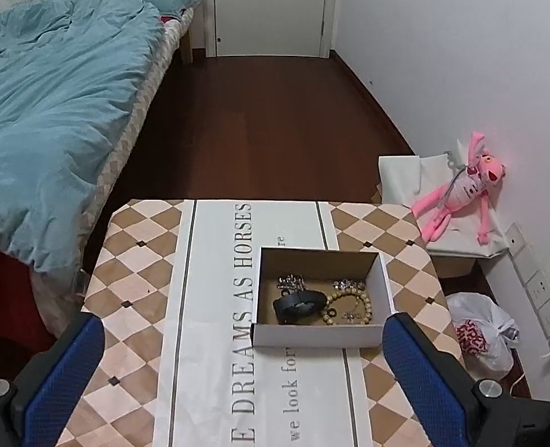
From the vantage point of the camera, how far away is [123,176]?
53.09 inches

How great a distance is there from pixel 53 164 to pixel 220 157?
102.8cm

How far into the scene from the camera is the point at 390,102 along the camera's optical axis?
64.32 inches

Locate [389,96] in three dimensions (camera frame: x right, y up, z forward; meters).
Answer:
(0.605, 0.647, 1.644)

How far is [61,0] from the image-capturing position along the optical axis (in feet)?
4.428

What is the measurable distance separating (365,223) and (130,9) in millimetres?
1390

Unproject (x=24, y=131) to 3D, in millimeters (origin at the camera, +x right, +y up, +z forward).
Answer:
(-451, 167, 493)

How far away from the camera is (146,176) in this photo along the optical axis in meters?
1.365

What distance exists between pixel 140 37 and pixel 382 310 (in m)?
1.117

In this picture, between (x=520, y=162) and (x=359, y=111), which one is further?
(x=359, y=111)

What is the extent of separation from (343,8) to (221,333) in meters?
2.341

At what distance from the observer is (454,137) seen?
113.3 centimetres

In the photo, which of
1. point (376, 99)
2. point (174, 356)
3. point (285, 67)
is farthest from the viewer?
point (285, 67)

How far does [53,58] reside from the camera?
90.0 centimetres

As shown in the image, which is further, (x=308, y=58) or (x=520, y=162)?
(x=308, y=58)

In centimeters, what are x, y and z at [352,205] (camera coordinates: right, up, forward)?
(14.9, 3.3, 65.4)

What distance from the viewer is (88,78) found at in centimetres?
73.7

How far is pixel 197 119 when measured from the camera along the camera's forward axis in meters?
1.696

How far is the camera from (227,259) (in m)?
0.545

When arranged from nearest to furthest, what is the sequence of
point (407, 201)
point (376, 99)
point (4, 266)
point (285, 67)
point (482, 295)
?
point (4, 266) < point (482, 295) < point (407, 201) < point (376, 99) < point (285, 67)

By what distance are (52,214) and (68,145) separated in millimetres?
144

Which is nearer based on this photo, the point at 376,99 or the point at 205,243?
the point at 205,243

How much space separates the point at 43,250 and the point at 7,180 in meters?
0.131
